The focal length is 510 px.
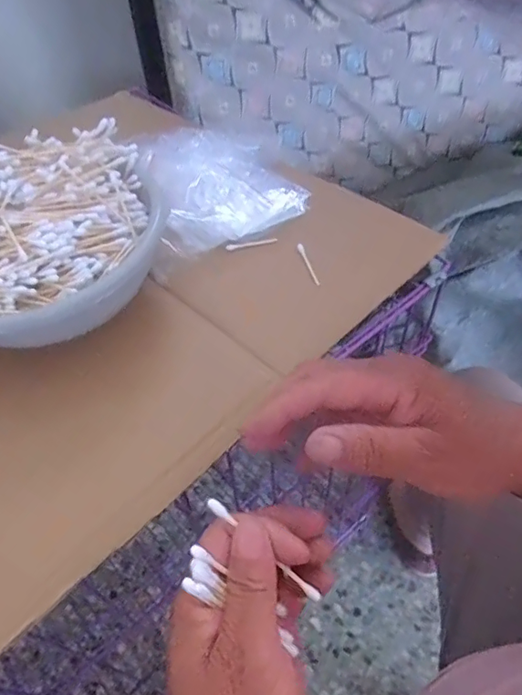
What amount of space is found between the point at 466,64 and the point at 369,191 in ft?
0.771

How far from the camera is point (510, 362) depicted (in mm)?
829

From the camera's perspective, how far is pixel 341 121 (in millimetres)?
795

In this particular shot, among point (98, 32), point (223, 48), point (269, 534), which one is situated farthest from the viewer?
point (98, 32)

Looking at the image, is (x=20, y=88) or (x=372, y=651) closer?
(x=372, y=651)

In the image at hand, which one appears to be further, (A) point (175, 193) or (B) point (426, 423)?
(A) point (175, 193)

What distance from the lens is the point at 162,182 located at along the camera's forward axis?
0.451 metres

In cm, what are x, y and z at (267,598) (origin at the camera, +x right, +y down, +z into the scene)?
(0.3, 10.9, 22.1)

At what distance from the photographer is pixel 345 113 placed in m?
0.785

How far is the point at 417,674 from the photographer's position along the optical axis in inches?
29.13

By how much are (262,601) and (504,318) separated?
71.2cm

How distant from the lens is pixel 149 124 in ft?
2.170

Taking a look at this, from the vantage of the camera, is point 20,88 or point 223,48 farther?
point 20,88

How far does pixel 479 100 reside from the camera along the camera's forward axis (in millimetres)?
822

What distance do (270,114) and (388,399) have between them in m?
0.644

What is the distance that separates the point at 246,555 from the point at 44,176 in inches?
11.37

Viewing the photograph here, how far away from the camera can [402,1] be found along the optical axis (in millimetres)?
676

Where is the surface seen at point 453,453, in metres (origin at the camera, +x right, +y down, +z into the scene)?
(0.089, 0.049, 0.236)

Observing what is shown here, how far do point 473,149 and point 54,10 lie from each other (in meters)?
0.763

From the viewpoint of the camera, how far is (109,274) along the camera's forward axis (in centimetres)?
33.1

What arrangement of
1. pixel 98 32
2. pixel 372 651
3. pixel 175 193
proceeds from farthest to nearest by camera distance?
pixel 98 32 → pixel 372 651 → pixel 175 193

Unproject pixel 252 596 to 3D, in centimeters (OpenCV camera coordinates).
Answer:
(-0.4, 10.7, 21.9)

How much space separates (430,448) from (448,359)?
0.633 metres
